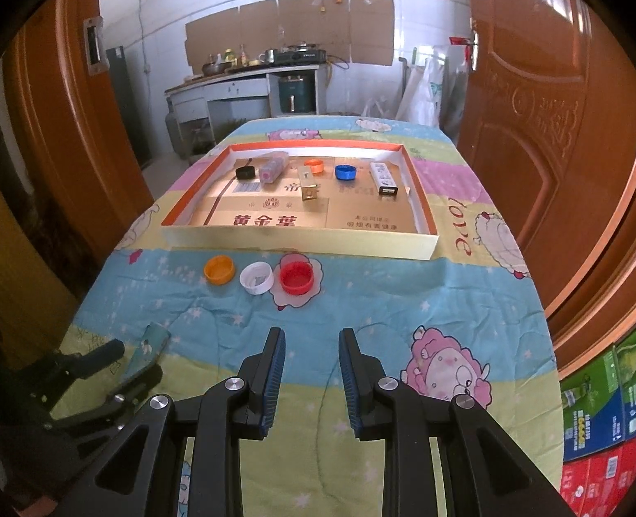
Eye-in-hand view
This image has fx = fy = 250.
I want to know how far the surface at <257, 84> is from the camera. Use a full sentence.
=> The picture puts the surface at <257, 84> at a depth of 137.3 centimeters.
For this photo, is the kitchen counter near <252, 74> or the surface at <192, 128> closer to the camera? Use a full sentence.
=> The kitchen counter near <252, 74> and the surface at <192, 128> differ in depth, and the closer of them is the kitchen counter near <252, 74>.
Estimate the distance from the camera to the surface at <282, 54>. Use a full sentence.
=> The surface at <282, 54> has a depth from the camera of 123.4 centimeters.
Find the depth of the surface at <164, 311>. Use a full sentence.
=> In camera coordinates, the surface at <164, 311> has a depth of 20.9 centimeters.
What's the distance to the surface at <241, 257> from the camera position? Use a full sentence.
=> The depth at the surface at <241, 257> is 25.3 centimeters.
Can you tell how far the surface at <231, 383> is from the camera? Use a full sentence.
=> The z-distance from the camera to the surface at <231, 383> is 7.5 centimeters.
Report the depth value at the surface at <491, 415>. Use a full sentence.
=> The z-distance from the camera to the surface at <491, 415> is 13.2 centimeters.
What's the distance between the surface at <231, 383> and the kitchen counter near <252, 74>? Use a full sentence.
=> The vector from the surface at <231, 383> to the kitchen counter near <252, 74> has a length of 181.1 centimeters.
